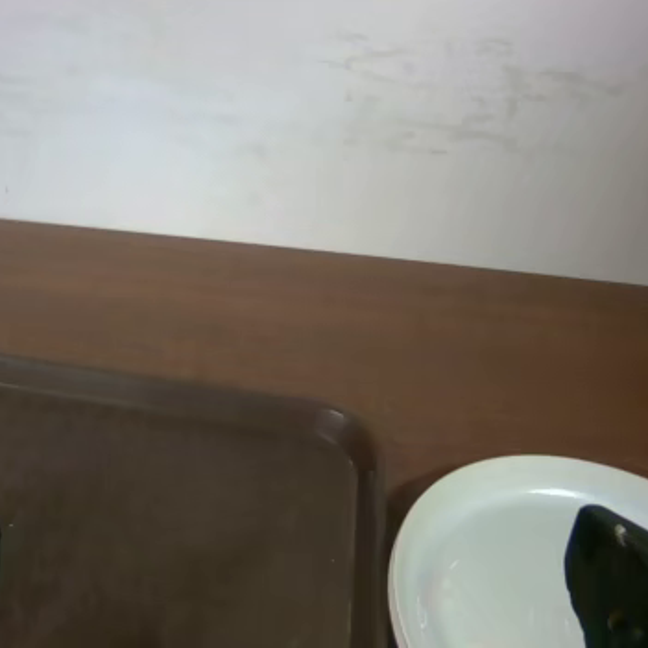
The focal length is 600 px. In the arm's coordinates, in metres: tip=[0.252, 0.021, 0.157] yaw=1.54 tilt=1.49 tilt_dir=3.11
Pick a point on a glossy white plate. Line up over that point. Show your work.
Glossy white plate: pixel (475, 582)
Where the gripper would land: below the image
Error right in the image ≈ 0.100 m
Error up in the image ≈ 0.115 m
Image right, in the arm's axes = (cos(yaw), sin(yaw)) = (cos(1.54), sin(1.54)) = (0.031, 1.000)
Image up, in the arm's axes = (-sin(yaw), cos(yaw)) = (-1.000, 0.031)
Move = error right * image right + error up * image up = 0.100 * (0.031, 1.000) + 0.115 * (-1.000, 0.031) = (-0.112, 0.104) m
Target = tip + move = (0.252, 0.021) + (-0.112, 0.104) = (0.140, 0.125) m
Distance to move = sqrt((-0.112)^2 + 0.104^2) = 0.153 m
Lined up before moving (within 0.02 m)? 0.153 >= 0.02, so no
